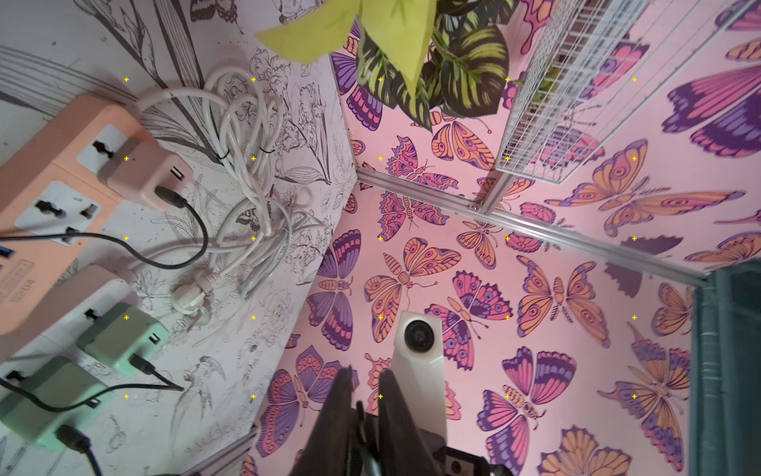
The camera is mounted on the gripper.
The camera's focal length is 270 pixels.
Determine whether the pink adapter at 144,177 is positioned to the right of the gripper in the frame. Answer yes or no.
No
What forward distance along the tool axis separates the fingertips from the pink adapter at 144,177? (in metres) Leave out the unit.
0.124
